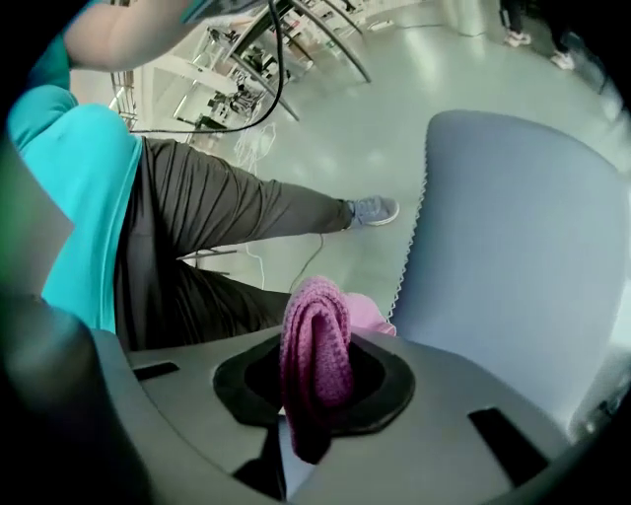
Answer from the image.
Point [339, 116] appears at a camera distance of 680 millimetres.
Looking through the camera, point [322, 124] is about 753 millimetres away.
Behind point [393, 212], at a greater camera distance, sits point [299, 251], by 301 millimetres.
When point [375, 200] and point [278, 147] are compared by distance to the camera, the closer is point [375, 200].
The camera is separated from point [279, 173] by 982 millimetres.
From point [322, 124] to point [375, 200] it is 662 millimetres.
